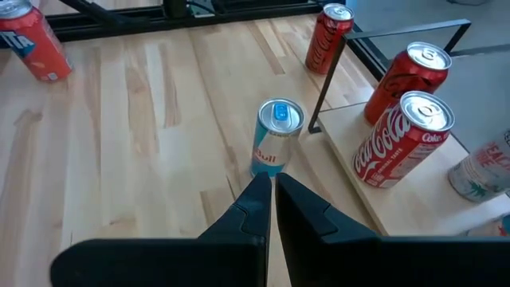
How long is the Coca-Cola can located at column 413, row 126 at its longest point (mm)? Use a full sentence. The maximum extent of the Coca-Cola can located at column 413, row 126 is roughly 129 mm.
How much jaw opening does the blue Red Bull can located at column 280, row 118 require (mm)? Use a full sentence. The blue Red Bull can located at column 280, row 118 is roughly 48 mm across.
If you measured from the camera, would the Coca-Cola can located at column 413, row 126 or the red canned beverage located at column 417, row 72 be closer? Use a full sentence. Comparing the Coca-Cola can located at column 413, row 126 and the red canned beverage located at column 417, row 72, the smaller distance from the camera belongs to the Coca-Cola can.
